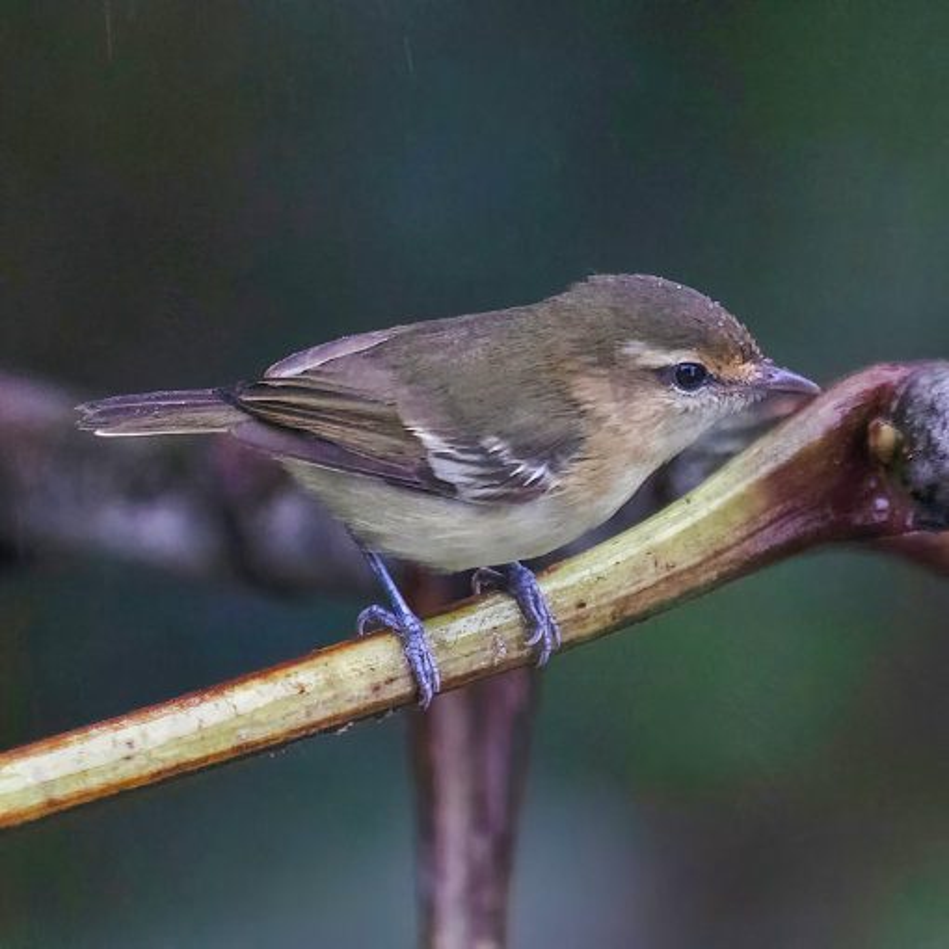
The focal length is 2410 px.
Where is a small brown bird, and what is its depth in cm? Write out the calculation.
Location: (482, 427)
Edge pixels: (86, 427), (801, 376)
Size in the image = √((801 - 86)² + (427 - 376)²) = 717 px
Real size ≈ 10.4 cm
Depth = focal length · real size / size in the image = 2410 · 10.4 / 717 = 35.0 cm
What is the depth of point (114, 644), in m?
0.37
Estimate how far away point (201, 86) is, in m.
0.35
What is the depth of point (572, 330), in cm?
35.7
